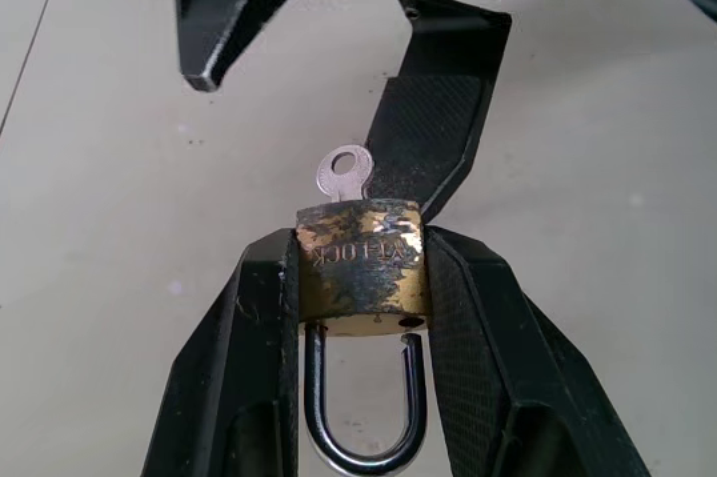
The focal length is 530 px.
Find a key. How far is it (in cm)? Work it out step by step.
Location: (341, 172)
Edges: (317, 172), (371, 172)
Span in the image = 371 − 317 = 54 px
Physical span ≈ 1.1 cm
Distance from the camera = focal length × physical span / span in the image = 530 × 1.1 / 54 = 10.8 cm
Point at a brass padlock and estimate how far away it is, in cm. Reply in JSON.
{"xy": [361, 271], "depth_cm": 9.1}
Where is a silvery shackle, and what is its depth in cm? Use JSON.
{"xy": [365, 467], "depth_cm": 8.0}
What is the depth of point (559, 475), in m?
0.057
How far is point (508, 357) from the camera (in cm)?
6.2
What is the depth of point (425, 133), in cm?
11.9
